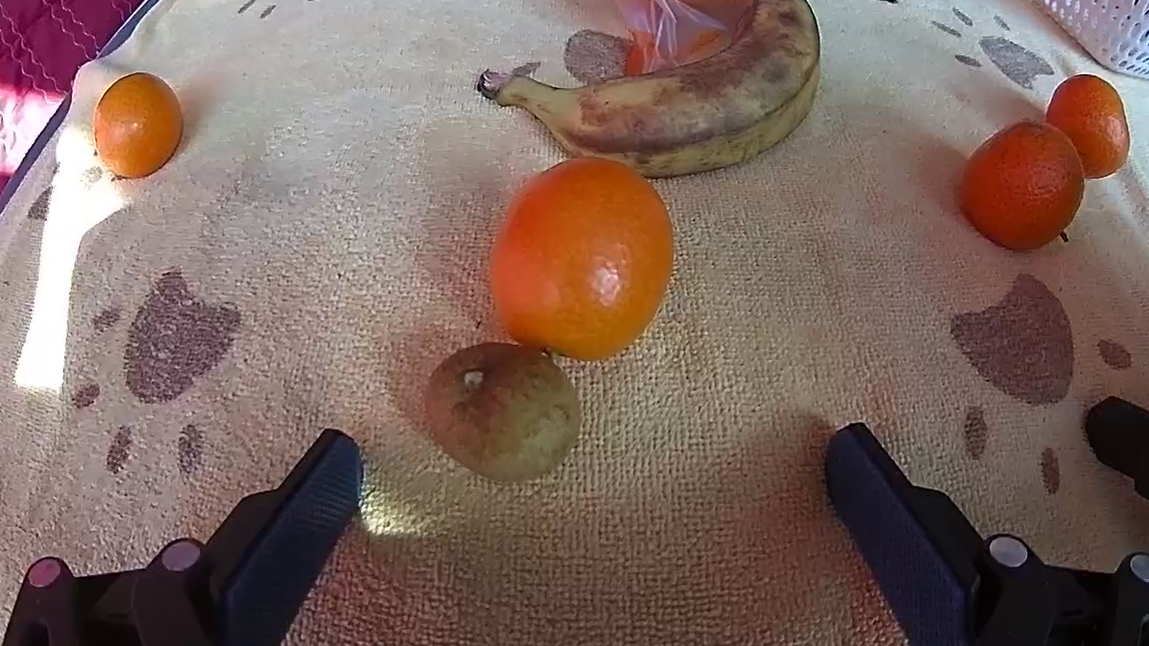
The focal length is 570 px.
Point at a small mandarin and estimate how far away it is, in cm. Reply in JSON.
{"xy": [137, 123], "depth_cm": 15.4}
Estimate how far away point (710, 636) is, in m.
0.087
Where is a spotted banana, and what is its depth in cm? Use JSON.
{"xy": [674, 103], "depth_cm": 14.3}
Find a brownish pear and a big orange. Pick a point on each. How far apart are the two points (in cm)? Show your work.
Brownish pear: pixel (504, 423), depth ≈ 9.4 cm
Big orange: pixel (583, 258), depth ≈ 10.1 cm
Offset across the image ≈ 3.1 cm
Depth offset = 10.1 − 9.4 = 0.7 cm
Distance = √(offset across the image² + depth offset²) = √(3.1² + 0.7²) = 3.2 cm
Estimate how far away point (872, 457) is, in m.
0.090
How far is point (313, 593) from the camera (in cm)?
9.0
